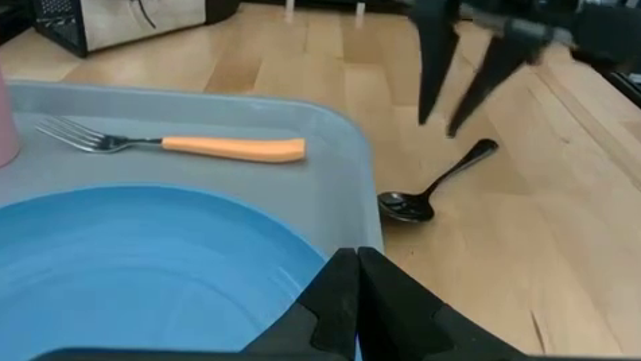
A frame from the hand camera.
Prompt: Could you check if the spoon at column 435, row 185 is closer to the camera than 50 centimetres?
Response: yes

Prompt: Depth order question: does the spot at pixel column 243, row 18 come after the spot at pixel column 58, row 163 going away from the camera?
Response: yes

Prompt: Depth of the spot at pixel column 563, row 297 from the viewer? Round it. Spell it out.
Response: twenty-six centimetres

Prompt: Which is nearer to the camera, would you say: the spot at pixel column 385, row 7 or the spot at pixel column 43, row 23?
Response: the spot at pixel column 43, row 23

Prompt: Looking at this photo, is the spot at pixel column 488, row 181 or the spot at pixel column 493, row 298 farther from where the picture was taken?
Response: the spot at pixel column 488, row 181

